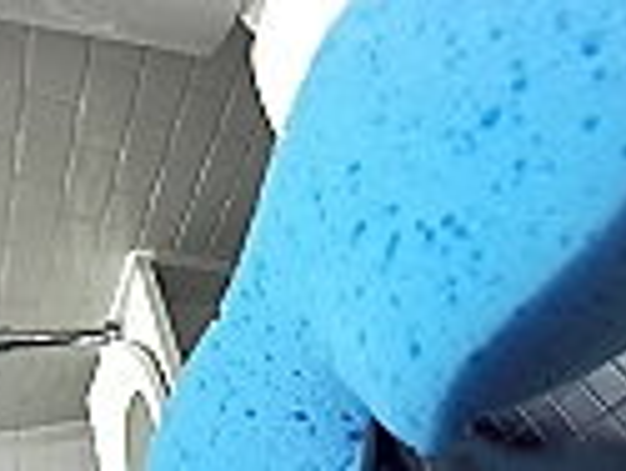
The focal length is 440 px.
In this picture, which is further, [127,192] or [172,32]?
[127,192]

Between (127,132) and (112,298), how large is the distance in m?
0.441

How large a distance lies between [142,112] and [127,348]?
0.442 m

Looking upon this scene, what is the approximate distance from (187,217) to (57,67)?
39.2 cm

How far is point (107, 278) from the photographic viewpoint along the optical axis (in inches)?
40.04

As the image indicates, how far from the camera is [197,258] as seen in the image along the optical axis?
42.80 inches

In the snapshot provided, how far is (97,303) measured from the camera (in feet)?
3.455

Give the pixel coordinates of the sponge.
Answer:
(483,227)

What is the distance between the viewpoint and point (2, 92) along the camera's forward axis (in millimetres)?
697

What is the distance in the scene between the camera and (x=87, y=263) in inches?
38.18

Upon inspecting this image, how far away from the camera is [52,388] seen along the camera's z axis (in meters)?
1.202

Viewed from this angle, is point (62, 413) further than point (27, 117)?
Yes

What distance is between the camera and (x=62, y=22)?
535mm

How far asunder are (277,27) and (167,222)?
2.134ft

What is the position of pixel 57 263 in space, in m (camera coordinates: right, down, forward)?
(-0.537, 0.058, 0.938)

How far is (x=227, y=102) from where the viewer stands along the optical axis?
33.80 inches

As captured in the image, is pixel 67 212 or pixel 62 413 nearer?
pixel 67 212

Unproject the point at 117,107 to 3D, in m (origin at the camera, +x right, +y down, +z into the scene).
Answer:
(-0.341, -0.224, 0.779)
